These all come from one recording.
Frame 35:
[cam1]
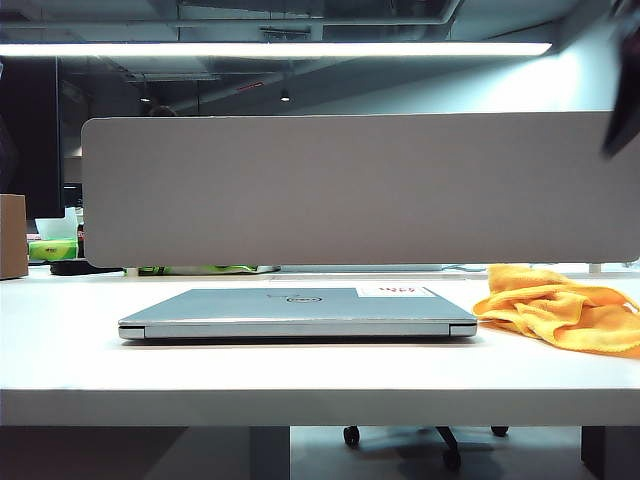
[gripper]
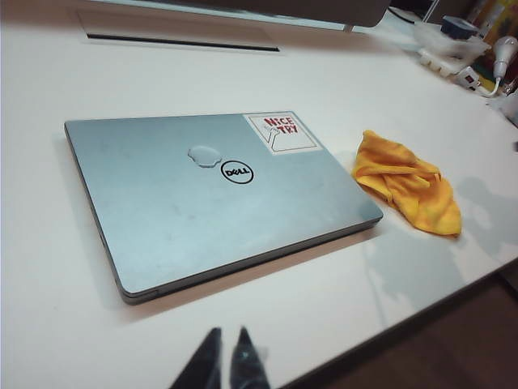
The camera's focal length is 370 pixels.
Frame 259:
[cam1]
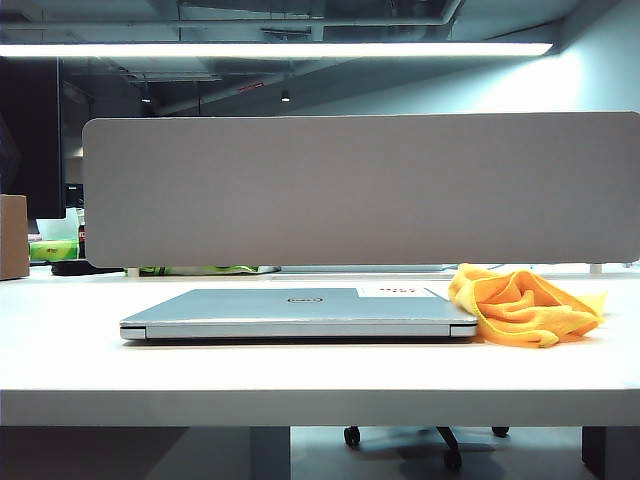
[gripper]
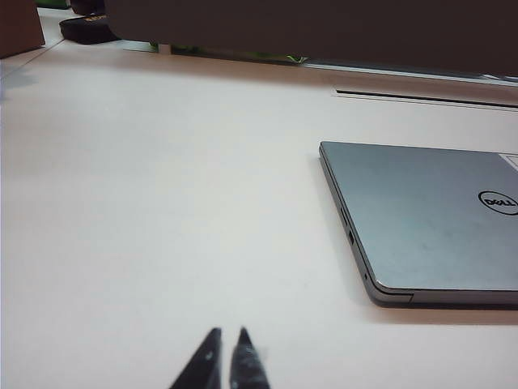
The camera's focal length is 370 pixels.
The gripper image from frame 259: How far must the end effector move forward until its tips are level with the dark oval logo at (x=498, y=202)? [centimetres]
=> Counting only the direction the gripper points, the dark oval logo at (x=498, y=202) is ahead of the jaw tips by 25.7 cm.
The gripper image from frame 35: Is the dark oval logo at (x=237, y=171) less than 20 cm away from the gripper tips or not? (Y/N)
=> N
